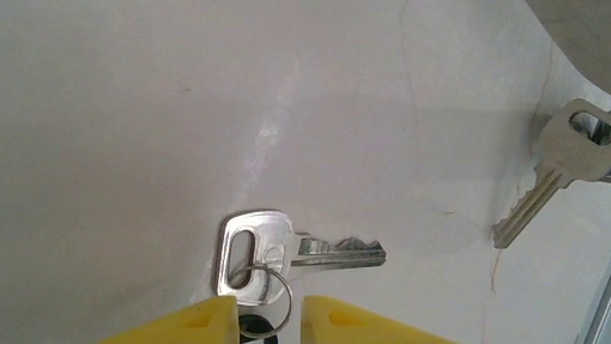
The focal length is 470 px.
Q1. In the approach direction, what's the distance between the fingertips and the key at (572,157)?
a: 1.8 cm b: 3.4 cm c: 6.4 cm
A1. c: 6.4 cm

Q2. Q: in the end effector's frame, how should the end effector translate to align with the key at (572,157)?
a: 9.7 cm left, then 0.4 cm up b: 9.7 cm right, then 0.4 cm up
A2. b: 9.7 cm right, then 0.4 cm up

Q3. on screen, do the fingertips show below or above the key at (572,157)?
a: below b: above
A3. a: below

